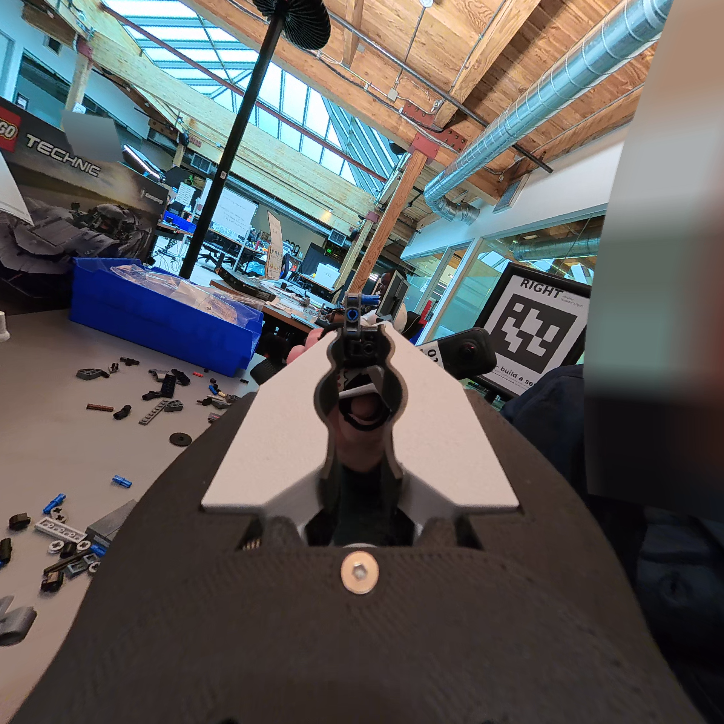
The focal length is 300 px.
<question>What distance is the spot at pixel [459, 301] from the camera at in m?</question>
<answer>4.80 m</answer>
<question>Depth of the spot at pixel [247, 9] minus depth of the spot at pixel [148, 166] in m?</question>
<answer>0.80 m</answer>
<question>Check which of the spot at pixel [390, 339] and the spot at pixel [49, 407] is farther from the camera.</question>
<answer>the spot at pixel [49, 407]</answer>
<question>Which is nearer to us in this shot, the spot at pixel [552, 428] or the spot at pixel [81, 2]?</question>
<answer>the spot at pixel [552, 428]</answer>
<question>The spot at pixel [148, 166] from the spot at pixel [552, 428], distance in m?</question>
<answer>3.38 m</answer>
